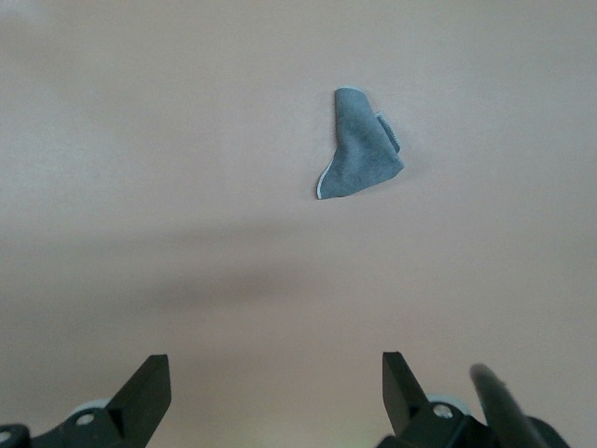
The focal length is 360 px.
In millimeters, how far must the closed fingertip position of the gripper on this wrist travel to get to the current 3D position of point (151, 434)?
58

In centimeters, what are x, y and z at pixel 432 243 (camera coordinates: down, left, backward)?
(3.0, -22.5, -61.7)

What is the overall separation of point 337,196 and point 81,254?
1.498ft

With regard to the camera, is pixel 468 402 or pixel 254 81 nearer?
pixel 254 81

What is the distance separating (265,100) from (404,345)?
1.601ft

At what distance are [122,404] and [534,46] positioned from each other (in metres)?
0.71

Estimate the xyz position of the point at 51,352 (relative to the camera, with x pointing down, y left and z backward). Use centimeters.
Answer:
(23.3, 45.7, -65.5)

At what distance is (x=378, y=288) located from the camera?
0.63 meters

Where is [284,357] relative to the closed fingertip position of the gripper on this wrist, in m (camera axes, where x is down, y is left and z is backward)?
(0.179, 0.020, -0.487)

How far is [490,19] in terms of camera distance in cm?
56.4

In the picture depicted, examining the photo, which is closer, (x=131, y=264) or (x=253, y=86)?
(x=253, y=86)

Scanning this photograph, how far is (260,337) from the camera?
25.42 inches

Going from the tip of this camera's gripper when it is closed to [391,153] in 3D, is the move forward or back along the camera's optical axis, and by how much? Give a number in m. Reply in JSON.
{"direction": "forward", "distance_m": 0.406}

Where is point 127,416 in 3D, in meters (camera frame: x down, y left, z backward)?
(0.061, 0.056, -0.115)

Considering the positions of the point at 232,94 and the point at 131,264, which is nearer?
the point at 232,94

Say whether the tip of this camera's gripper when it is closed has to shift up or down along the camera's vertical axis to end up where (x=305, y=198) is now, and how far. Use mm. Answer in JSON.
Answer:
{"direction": "up", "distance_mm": 105}

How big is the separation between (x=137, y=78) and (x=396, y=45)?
0.42 metres

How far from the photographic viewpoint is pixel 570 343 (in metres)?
0.64

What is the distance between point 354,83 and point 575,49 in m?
0.35

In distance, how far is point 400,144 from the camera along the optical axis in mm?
595

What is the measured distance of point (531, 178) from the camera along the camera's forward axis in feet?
1.96

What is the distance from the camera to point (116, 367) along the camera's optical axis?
658mm

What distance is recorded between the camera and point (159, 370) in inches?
5.43

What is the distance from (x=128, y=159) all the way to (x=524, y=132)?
2.162ft

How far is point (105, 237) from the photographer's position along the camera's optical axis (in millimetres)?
623
